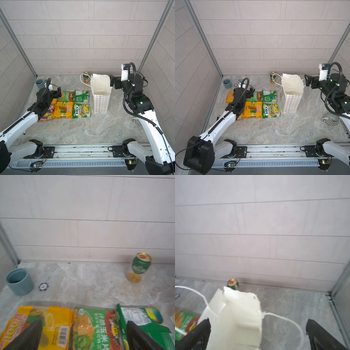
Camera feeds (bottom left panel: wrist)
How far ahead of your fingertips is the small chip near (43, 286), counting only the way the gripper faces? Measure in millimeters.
approx. 273 mm
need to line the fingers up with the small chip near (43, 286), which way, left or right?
left
